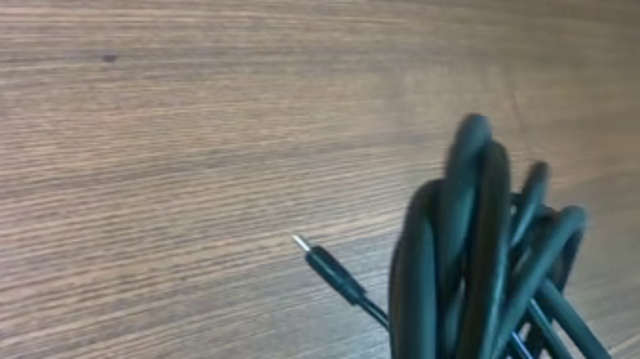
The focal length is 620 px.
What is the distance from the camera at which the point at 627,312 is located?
41.2cm

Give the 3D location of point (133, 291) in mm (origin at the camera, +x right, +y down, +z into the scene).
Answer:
(-79, 49, 284)

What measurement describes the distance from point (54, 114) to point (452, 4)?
10.79 inches

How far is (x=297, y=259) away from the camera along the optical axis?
321 millimetres

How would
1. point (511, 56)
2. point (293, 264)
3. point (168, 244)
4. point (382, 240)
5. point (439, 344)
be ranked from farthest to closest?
point (511, 56)
point (382, 240)
point (293, 264)
point (168, 244)
point (439, 344)

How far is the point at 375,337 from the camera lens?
323 mm

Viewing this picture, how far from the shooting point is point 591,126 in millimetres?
467

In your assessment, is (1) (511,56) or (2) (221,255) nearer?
(2) (221,255)

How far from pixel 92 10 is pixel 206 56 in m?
0.055

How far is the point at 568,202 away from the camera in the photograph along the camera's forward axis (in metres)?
0.423

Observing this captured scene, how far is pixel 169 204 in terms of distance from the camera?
30.5 cm

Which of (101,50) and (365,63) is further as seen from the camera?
(365,63)

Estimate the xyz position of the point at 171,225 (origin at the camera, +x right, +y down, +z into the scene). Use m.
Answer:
(-0.067, 0.022, 0.302)

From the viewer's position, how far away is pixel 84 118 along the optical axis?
303 mm

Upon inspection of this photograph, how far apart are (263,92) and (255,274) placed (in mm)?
101

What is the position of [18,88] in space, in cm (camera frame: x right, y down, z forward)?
(-12.8, -3.9, 29.6)

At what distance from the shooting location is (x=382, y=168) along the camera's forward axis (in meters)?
0.365

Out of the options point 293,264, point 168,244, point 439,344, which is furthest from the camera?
point 293,264

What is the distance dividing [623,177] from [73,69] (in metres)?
0.389

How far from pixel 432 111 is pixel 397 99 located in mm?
25

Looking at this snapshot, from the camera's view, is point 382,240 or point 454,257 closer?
point 454,257

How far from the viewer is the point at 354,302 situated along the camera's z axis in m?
0.324

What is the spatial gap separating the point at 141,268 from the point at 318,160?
0.359 feet
